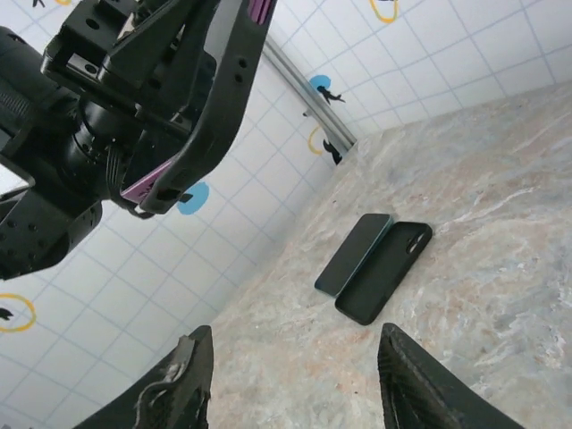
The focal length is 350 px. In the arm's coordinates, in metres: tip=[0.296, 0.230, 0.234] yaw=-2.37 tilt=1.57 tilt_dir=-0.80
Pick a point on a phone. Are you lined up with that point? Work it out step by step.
Phone: at (351, 256)
Where the gripper would land, going straight down: below the image
Offset right in the image: about -0.076 m
Offset up in the image: about 0.362 m
Image right, in the arm's axes = (cos(yaw), sin(yaw)) = (cos(-2.37), sin(-2.37)) = (-0.717, -0.697)
Image up, in the arm's axes = (-sin(yaw), cos(yaw)) = (0.697, -0.717)
Move = offset right * image right + offset up * image up = -0.076 * (-0.717, -0.697) + 0.362 * (0.697, -0.717) = (0.307, -0.207) m
Goal = tip + move = (0.296, 0.230) + (0.307, -0.207) = (0.603, 0.023) m
Distance to move = sqrt(0.307^2 + (-0.207)^2) = 0.370 m
Lined up (within 0.02 m)? 0.370 >= 0.02, so no
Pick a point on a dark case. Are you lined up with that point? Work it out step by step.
Dark case: at (387, 271)
Where the gripper would land, going straight down: below the image
Offset right in the image: about -0.038 m
Offset up in the image: about 0.294 m
Image right, in the arm's axes = (cos(yaw), sin(yaw)) = (cos(-2.37), sin(-2.37)) = (-0.717, -0.697)
Image up, in the arm's axes = (-sin(yaw), cos(yaw)) = (0.697, -0.717)
Move = offset right * image right + offset up * image up = -0.038 * (-0.717, -0.697) + 0.294 * (0.697, -0.717) = (0.232, -0.184) m
Goal = tip + move = (0.296, 0.230) + (0.232, -0.184) = (0.528, 0.046) m
Distance to move = sqrt(0.232^2 + (-0.184)^2) = 0.296 m
Lined up (within 0.02 m)? 0.296 >= 0.02, so no
